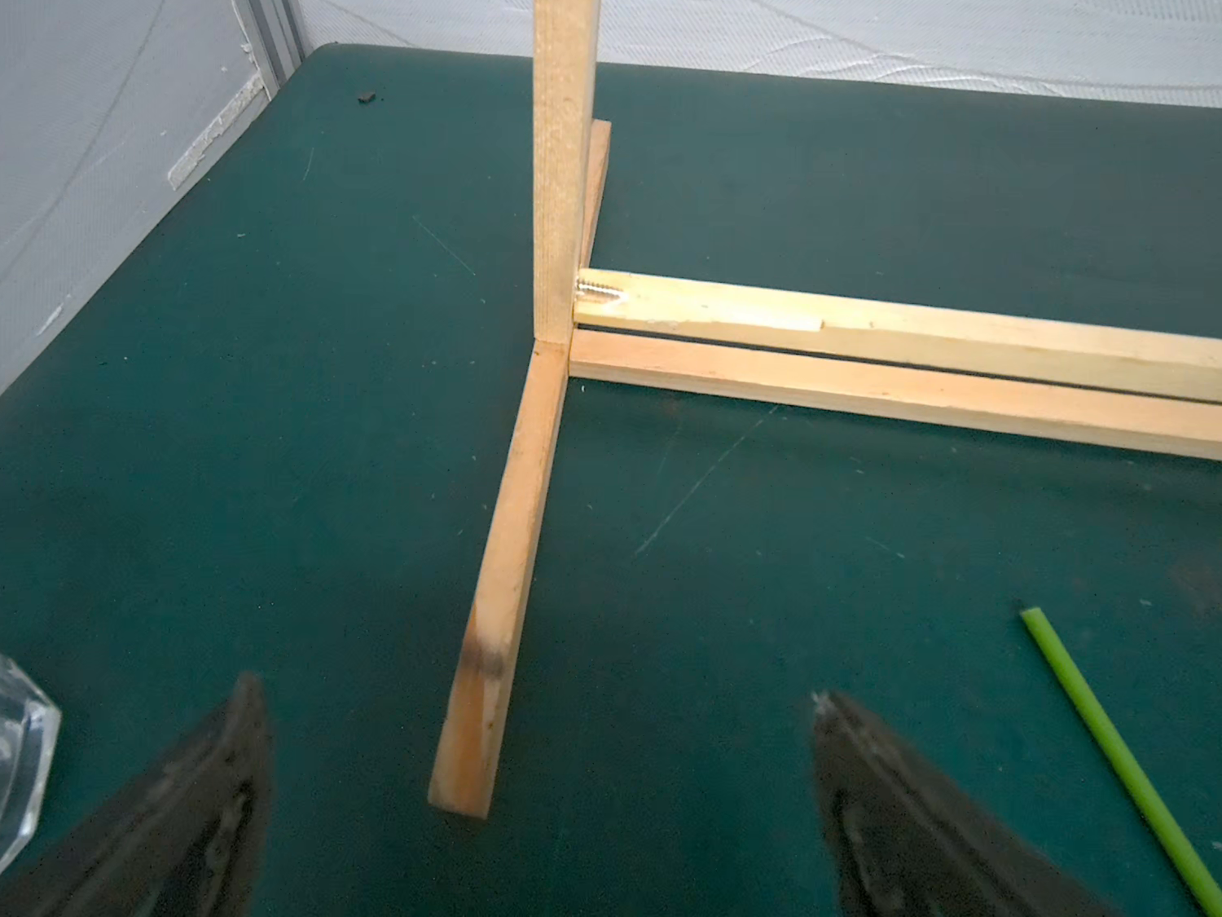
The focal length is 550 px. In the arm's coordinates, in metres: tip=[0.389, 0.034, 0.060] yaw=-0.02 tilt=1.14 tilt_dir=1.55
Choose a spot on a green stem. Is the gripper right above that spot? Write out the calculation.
Green stem: at (1131, 776)
Spot straight below the gripper: (547, 768)
Offset right in the image ≈ 0.140 m
Offset up in the image ≈ -0.003 m
Image right, in the arm's axes = (cos(yaw), sin(yaw)) = (cos(-0.02), sin(-0.02)) = (1.000, -0.020)
Image up, in the arm's axes = (-sin(yaw), cos(yaw)) = (0.020, 1.000)
Move = offset right × image right + offset up × image up = 0.140 × (1.000, -0.020) + (-0.003) × (0.020, 1.000) = (0.140, -0.006) m
Goal = tip + move = (0.389, 0.034) + (0.140, -0.006) = (0.529, 0.028) m
Length of the move = √(0.140² + (-0.006)²) = 0.140 m
Lined up (within 0.02 m)? 0.140 ≥ 0.02, so no
